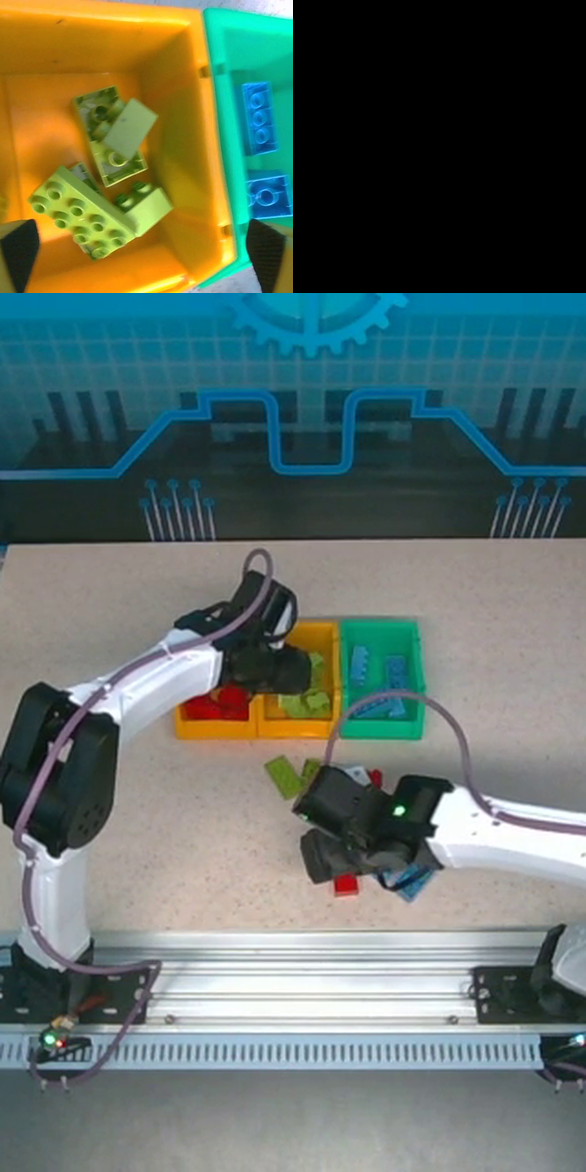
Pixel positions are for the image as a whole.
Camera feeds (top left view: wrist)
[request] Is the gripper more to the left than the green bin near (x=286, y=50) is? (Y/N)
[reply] Y
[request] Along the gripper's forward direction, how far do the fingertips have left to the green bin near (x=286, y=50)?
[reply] 0.133 m
